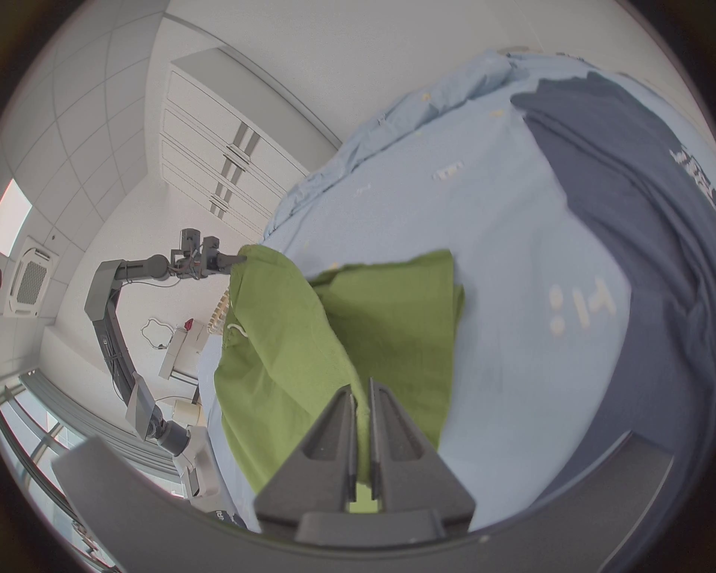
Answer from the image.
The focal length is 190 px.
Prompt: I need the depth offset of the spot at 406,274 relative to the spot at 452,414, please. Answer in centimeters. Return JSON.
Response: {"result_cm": 6.4}

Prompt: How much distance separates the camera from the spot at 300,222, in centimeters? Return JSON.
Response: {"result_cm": 69.4}

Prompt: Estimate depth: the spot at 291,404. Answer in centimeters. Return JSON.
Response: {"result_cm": 19.1}

